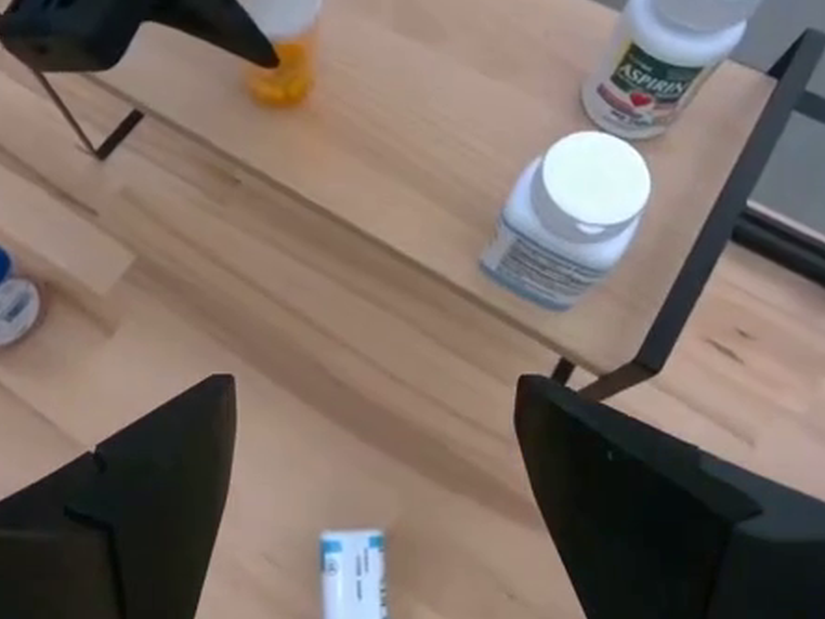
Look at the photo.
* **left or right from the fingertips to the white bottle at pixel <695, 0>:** right
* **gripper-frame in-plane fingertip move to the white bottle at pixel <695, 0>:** 13.6 centimeters right, then 8.1 centimeters up
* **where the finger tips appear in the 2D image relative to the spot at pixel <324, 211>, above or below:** below
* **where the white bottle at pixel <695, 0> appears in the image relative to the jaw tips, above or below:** above
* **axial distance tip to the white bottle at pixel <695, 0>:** 16.7 centimeters
